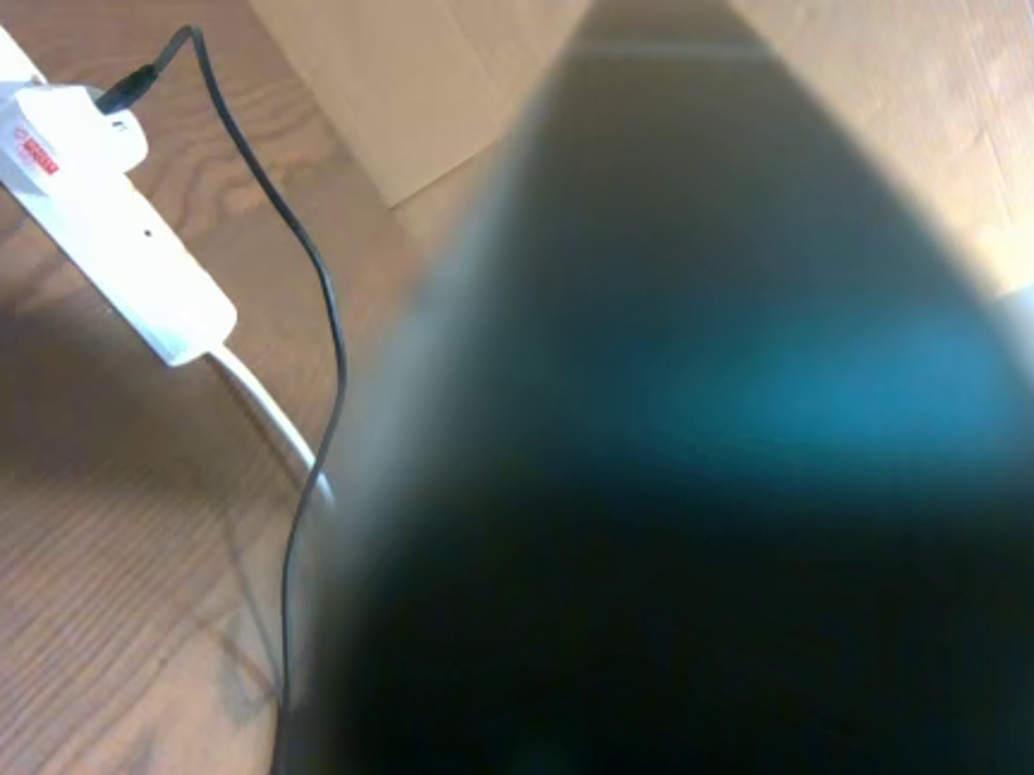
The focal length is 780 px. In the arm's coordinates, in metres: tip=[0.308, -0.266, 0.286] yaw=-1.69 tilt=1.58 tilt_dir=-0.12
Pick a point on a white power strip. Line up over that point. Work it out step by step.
White power strip: at (61, 151)
Spot straight below the gripper: left of the picture
Error right in the picture ≈ -0.174 m, after correcting for the viewing angle (in raw pixels, the point is right of the landing spot)
Error up in the picture ≈ 0.341 m
Picture right, in the arm's axes = (cos(yaw), sin(yaw)) = (cos(-1.69), sin(-1.69)) = (-0.119, -0.993)
Picture up, in the arm's axes = (-sin(yaw), cos(yaw)) = (0.993, -0.119)
Move = error right * picture right + error up * picture up = -0.174 * (-0.119, -0.993) + 0.341 * (0.993, -0.119) = (0.359, 0.132) m
Goal = tip + move = (0.308, -0.266) + (0.359, 0.132) = (0.667, -0.134) m
Length of the move = sqrt(0.359^2 + 0.132^2) = 0.382 m
Already lined up (within 0.02 m)? 0.382 >= 0.02, so no
